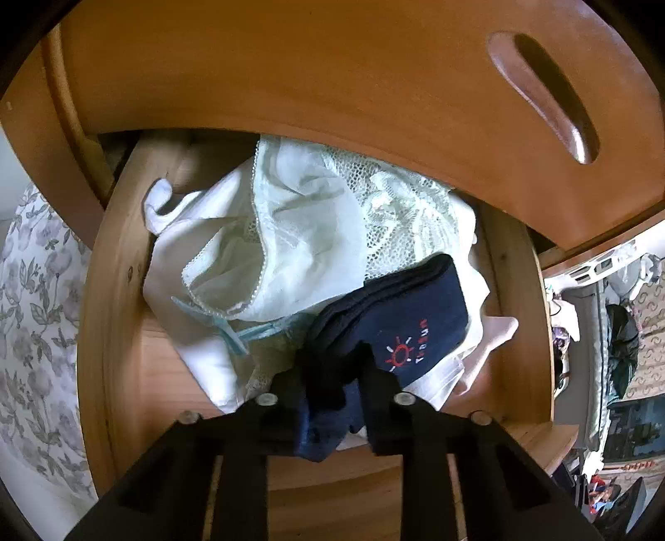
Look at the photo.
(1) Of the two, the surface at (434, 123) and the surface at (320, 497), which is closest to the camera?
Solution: The surface at (434, 123).
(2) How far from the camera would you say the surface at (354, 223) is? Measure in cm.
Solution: 10.6 centimetres.
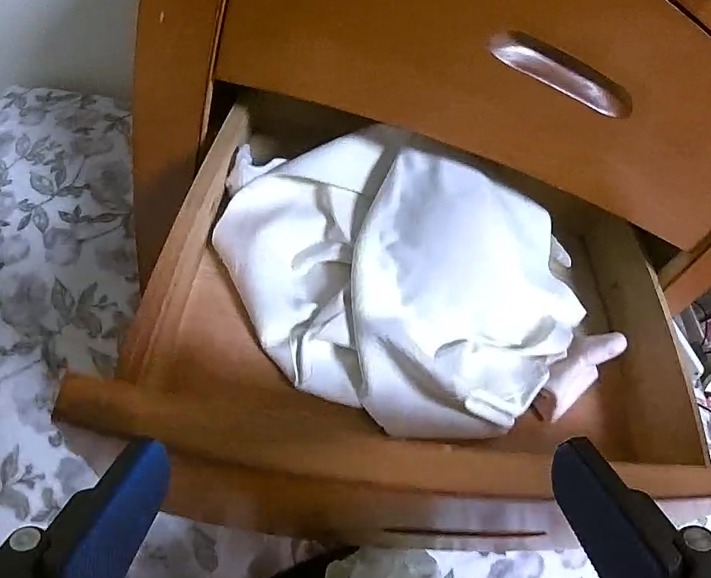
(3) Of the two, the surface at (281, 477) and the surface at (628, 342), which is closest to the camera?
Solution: The surface at (281, 477).
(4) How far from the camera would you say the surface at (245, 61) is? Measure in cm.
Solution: 23.1 centimetres.
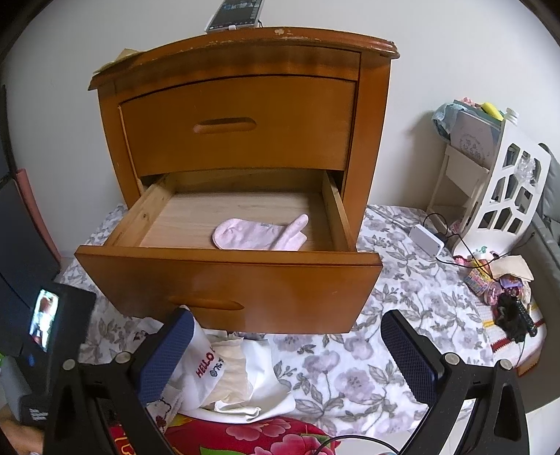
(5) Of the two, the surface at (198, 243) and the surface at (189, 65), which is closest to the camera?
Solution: The surface at (189, 65).
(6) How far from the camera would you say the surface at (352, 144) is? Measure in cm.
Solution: 31.2 centimetres.
